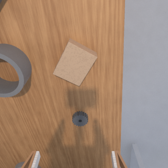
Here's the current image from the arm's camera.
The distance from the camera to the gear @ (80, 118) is 0.373 m.
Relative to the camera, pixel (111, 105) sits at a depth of 0.371 m.
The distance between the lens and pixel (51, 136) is 0.428 m.
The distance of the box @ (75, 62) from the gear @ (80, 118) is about 0.156 m.
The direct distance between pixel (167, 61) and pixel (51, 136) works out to 0.947 m.
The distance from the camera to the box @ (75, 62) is 0.281 m.
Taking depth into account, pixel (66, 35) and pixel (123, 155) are 1.585 m apart.
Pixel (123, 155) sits 1.562 m from the camera.
